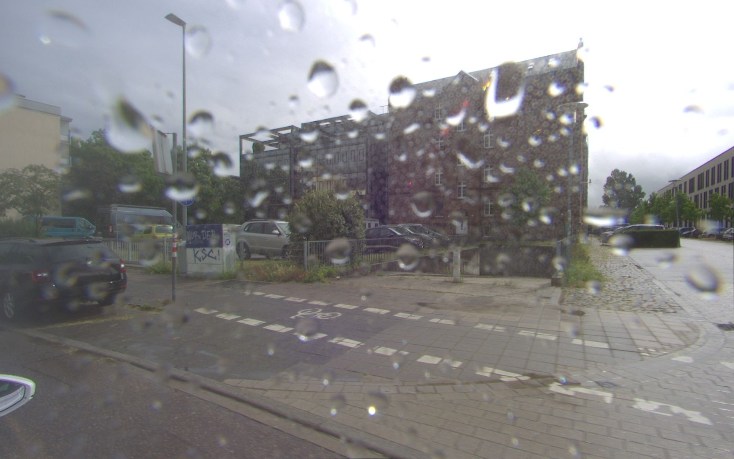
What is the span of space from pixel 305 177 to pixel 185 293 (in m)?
49.4

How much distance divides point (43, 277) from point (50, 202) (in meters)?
18.5

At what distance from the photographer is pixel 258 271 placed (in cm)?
1138

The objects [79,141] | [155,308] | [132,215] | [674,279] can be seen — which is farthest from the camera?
[79,141]

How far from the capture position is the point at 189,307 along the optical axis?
24.6 ft

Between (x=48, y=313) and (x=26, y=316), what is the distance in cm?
64

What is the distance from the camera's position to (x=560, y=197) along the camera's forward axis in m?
39.6

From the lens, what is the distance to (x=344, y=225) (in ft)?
42.7

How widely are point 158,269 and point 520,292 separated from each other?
38.9ft

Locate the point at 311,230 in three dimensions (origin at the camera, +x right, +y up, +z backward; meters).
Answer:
(-1.83, 0.18, -12.29)

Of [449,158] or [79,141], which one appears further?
[79,141]

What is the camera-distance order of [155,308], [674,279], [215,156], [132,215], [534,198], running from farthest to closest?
[215,156] → [534,198] → [132,215] → [674,279] → [155,308]

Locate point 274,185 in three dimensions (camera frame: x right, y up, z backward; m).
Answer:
(-15.08, 7.92, -60.76)

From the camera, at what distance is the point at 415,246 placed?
57.1 ft

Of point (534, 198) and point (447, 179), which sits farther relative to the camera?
point (447, 179)

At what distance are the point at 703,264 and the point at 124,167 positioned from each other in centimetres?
6244

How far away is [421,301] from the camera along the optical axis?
8.07m

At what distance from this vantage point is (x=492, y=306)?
747 centimetres

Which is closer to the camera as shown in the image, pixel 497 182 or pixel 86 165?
pixel 497 182

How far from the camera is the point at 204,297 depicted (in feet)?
28.0

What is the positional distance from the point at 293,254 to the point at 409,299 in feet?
18.8

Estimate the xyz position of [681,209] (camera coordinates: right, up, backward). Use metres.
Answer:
(55.13, 4.48, -65.94)

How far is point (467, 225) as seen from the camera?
146ft
